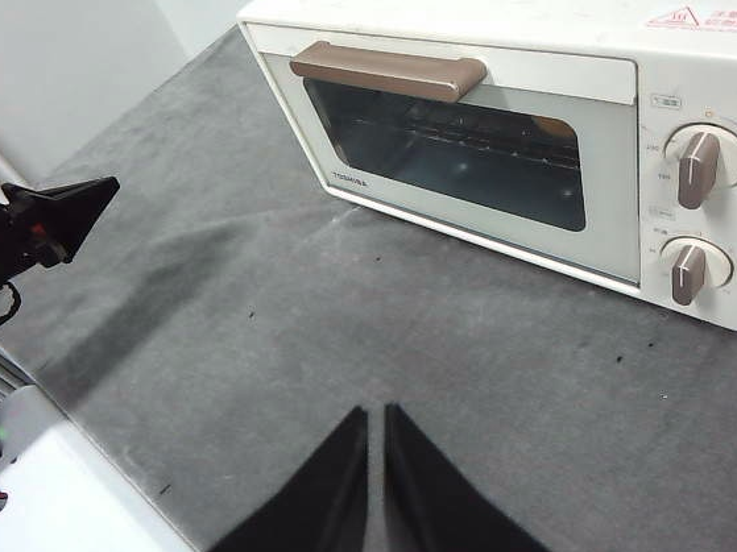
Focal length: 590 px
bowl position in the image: no bowl visible
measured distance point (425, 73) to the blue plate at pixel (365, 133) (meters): not in this picture
oven position in the image: (522, 140)
